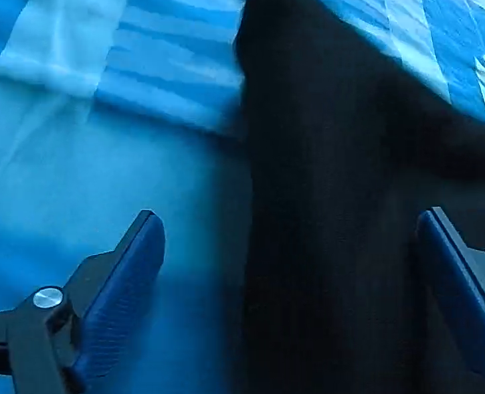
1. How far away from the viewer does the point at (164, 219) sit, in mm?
139
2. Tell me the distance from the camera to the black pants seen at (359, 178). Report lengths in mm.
137
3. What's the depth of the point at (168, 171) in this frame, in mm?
144
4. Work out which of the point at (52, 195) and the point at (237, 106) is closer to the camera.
point at (52, 195)
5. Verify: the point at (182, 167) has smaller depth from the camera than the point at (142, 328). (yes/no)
No
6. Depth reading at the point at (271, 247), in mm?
128
